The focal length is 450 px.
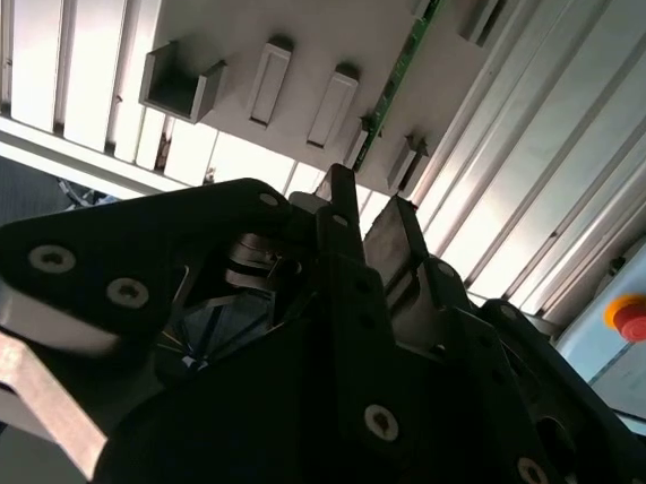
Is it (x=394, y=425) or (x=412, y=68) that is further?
(x=412, y=68)

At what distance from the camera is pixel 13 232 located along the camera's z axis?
0.243 ft

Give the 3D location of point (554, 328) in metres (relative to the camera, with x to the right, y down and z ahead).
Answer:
(0.219, 0.082, 0.416)

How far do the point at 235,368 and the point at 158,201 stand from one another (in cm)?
4.2

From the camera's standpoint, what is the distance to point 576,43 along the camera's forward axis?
0.282m

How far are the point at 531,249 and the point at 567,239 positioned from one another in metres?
0.029

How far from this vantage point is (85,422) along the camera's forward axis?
0.065 metres

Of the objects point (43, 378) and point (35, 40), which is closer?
point (43, 378)

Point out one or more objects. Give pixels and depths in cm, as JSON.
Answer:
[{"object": "ram", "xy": [405, 65], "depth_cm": 28.6}]

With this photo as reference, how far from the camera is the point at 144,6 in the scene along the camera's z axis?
0.960 ft

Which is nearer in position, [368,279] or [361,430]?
[361,430]

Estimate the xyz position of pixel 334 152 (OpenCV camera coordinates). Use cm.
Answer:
(0.8, -6.6, 32.9)

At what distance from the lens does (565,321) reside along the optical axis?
410mm

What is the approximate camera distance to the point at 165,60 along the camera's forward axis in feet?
0.943

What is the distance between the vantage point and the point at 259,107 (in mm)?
308

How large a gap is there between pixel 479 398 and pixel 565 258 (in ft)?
1.141

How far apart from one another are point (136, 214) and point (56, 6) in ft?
0.962

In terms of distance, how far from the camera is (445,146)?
33.0cm
